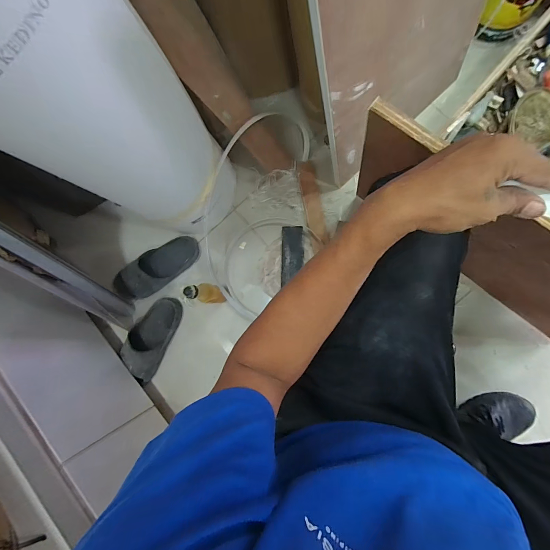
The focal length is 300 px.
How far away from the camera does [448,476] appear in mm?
306

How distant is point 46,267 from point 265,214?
0.547m

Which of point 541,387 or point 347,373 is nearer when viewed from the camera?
point 347,373

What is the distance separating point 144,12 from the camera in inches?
19.39

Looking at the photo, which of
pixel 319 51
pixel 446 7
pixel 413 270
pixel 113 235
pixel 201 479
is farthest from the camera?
pixel 113 235

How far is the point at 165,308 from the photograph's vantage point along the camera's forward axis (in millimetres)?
835

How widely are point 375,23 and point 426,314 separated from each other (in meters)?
0.467

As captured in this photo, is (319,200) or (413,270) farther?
(319,200)

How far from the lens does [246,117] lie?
71.6cm

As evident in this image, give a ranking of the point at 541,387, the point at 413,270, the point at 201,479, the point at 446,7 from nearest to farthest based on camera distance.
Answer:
the point at 201,479 < the point at 413,270 < the point at 446,7 < the point at 541,387

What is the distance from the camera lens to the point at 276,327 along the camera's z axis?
311 millimetres

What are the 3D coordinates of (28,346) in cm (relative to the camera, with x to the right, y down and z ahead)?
(-52.3, 15.1, 63.1)

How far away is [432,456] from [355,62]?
23.48 inches

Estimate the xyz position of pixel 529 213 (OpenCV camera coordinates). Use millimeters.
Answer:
(222, -54, 256)

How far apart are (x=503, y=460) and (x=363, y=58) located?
667 mm

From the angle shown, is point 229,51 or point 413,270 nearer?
point 413,270

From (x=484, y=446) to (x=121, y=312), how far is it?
34.36 inches

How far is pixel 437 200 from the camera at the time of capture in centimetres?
23.8

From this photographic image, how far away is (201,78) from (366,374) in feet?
2.037

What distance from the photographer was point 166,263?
0.840m

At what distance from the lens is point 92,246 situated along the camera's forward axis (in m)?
0.981

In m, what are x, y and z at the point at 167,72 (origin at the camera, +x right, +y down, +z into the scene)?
(-0.174, -0.327, 0.481)

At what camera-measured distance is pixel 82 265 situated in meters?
0.960
